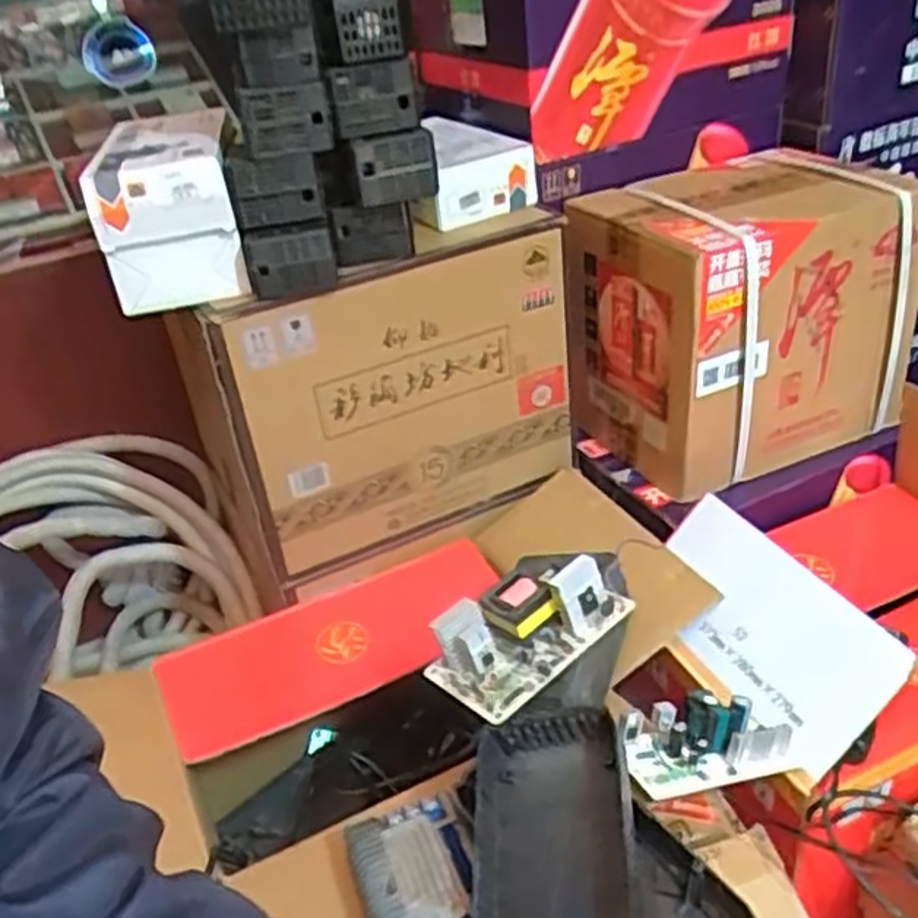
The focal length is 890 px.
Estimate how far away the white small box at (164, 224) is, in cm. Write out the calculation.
Endpoints: (161, 115), (161, 312)
True size ~ 18.1 cm
Size in the image = 312 - 115 = 197 px
Depth = focal length * true size / size in the image = 890 * 18.1 / 197 = 81.8 cm
